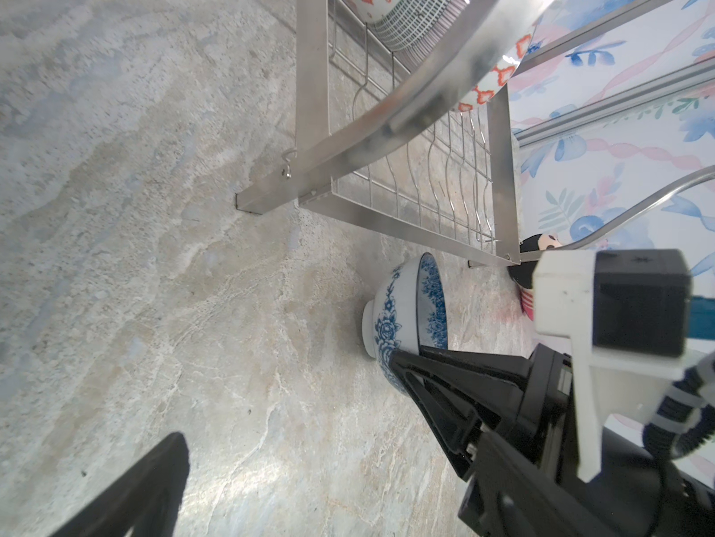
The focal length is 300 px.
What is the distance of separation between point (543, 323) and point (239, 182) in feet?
0.614

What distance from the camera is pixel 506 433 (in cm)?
15.8

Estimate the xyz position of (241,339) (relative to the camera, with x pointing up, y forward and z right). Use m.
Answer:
(-0.043, 0.189, -0.076)

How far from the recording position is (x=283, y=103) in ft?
0.764

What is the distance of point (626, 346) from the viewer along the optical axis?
0.118 m

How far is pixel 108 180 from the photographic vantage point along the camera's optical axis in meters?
0.143

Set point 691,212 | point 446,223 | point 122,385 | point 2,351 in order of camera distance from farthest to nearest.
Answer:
point 691,212, point 446,223, point 122,385, point 2,351

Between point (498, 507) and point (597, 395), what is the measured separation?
0.264 feet

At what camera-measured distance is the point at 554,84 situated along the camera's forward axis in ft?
2.192

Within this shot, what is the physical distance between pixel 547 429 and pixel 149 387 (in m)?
0.205

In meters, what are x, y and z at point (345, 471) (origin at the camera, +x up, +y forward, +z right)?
(-0.158, 0.246, -0.011)

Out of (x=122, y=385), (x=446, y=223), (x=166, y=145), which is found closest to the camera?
(x=122, y=385)

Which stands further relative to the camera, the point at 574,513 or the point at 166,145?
the point at 166,145

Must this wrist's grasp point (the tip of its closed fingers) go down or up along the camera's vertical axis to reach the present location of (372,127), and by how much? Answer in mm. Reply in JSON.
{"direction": "up", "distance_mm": 105}

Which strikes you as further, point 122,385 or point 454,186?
point 454,186

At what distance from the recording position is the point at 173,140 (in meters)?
0.169

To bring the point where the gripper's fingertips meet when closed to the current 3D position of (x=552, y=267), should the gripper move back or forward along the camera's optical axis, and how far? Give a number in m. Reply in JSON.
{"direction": "forward", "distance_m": 0.034}

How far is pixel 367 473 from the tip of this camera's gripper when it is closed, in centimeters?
21.0

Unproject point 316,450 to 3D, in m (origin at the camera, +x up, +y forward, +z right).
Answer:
(-0.131, 0.225, -0.032)

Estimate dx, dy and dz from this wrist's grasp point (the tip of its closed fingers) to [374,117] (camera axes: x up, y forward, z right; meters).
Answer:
(0.107, 0.026, 0.014)

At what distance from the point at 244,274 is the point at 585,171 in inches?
33.14

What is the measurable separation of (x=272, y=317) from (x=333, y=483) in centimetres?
13.7

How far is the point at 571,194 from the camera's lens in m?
0.754

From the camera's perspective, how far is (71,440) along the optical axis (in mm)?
124

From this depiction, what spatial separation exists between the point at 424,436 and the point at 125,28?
404mm

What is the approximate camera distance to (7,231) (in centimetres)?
11.6

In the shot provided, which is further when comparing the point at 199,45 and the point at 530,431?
the point at 199,45
